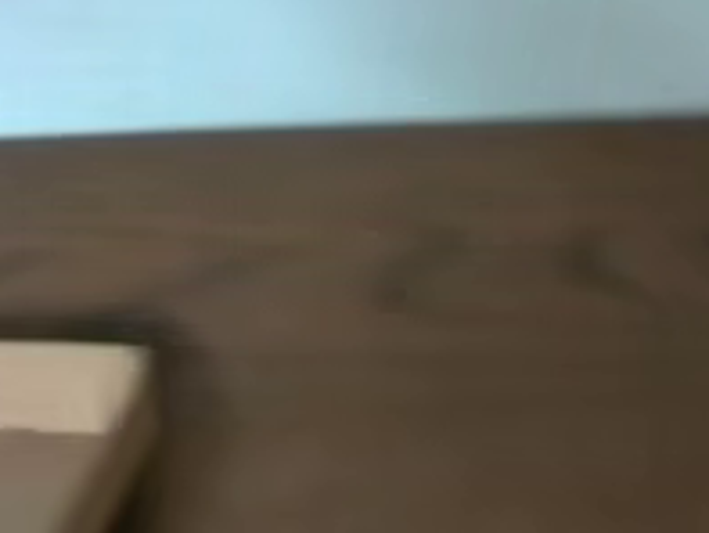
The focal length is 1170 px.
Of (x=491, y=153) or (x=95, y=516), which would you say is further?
(x=491, y=153)

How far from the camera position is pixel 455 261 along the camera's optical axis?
1.902 ft

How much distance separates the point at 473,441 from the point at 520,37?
7.46 inches

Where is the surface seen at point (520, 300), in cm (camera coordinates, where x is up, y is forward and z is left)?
(-1.7, 56.8, -8.1)

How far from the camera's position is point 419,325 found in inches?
22.30

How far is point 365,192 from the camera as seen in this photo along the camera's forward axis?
0.600m

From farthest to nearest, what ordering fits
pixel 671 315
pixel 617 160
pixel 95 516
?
pixel 617 160 → pixel 671 315 → pixel 95 516

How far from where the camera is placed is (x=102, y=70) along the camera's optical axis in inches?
22.85

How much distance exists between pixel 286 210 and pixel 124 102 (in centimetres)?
9.2

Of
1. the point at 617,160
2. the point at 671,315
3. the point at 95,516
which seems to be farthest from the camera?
the point at 617,160

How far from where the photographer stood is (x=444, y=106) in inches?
23.81

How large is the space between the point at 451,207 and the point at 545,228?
48 mm

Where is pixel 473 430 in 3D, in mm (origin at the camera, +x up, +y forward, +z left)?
(-76, 542, -56)

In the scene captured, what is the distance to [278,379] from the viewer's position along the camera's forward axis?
56.0cm

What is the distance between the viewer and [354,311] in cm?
57.1

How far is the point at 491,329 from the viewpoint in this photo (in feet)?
1.846

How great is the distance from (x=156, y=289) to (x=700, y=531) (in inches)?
10.93

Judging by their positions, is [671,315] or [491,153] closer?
[671,315]

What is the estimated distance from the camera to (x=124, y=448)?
53.3cm

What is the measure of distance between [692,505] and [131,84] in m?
0.329

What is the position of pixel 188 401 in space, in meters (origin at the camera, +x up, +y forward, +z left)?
(-0.061, 0.559, 0.071)

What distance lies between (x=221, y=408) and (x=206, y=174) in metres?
0.123
